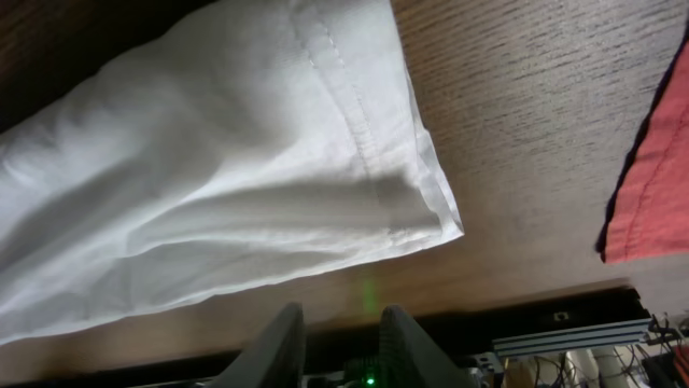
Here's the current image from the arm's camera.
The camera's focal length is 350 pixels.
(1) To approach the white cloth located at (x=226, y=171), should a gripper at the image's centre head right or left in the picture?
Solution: left
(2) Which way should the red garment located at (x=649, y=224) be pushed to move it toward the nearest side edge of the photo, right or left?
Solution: right
